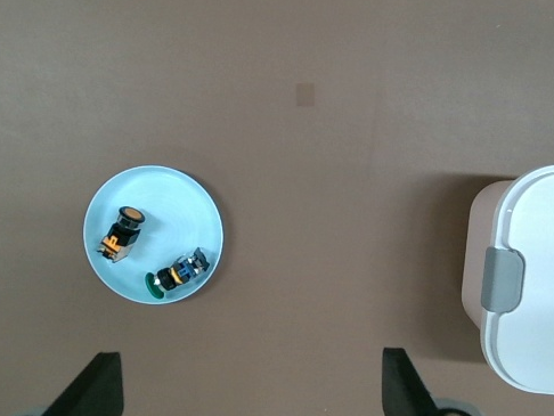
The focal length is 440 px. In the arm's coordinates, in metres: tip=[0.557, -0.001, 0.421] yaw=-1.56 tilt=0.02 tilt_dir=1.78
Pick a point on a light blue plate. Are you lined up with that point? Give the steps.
Light blue plate: pixel (181, 213)
Spot straight below the gripper: (283, 209)
Offset right in the picture ≈ -0.137 m
Offset up in the picture ≈ -0.003 m
Picture right, in the arm's axes = (cos(yaw), sin(yaw)) = (cos(-1.56), sin(-1.56)) = (0.011, -1.000)
Picture up, in the arm's axes = (-sin(yaw), cos(yaw)) = (1.000, 0.011)
Move = offset right × picture right + offset up × picture up = -0.137 × (0.011, -1.000) + (-0.003) × (1.000, 0.011) = (-0.005, 0.137) m
Goal = tip + move = (0.557, -0.001) + (-0.005, 0.137) = (0.552, 0.136) m
Length of the move = √((-0.005)² + 0.137²) = 0.137 m
Lined up (within 0.02 m)? 0.137 ≥ 0.02, so no
